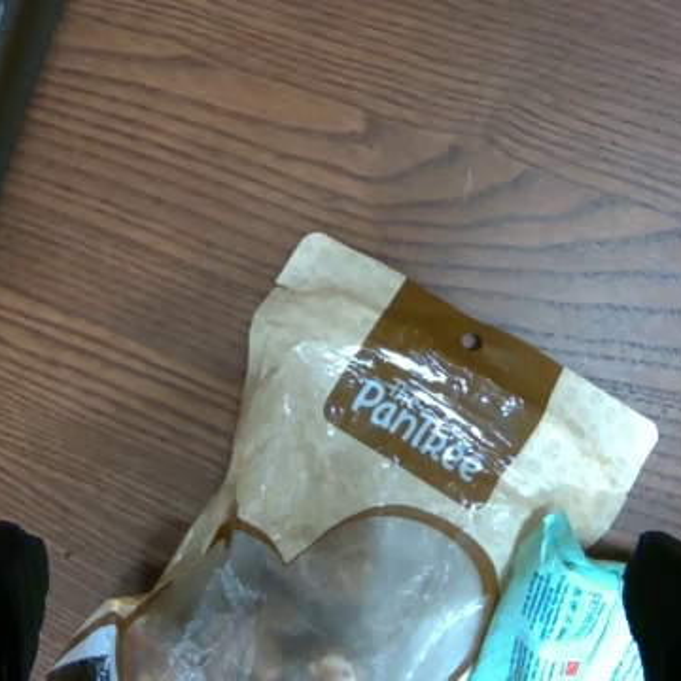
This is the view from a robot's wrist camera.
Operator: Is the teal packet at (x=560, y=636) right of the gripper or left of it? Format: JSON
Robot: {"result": "right"}
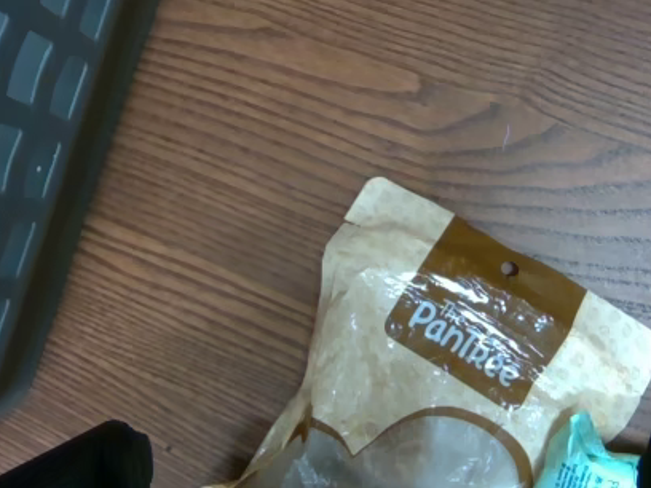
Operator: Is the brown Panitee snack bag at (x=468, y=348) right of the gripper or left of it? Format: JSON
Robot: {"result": "right"}
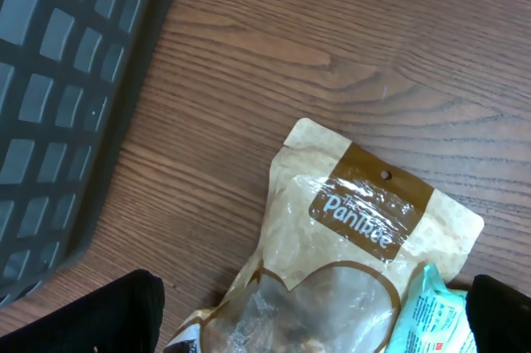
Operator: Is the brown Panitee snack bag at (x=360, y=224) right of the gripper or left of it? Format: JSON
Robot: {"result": "right"}
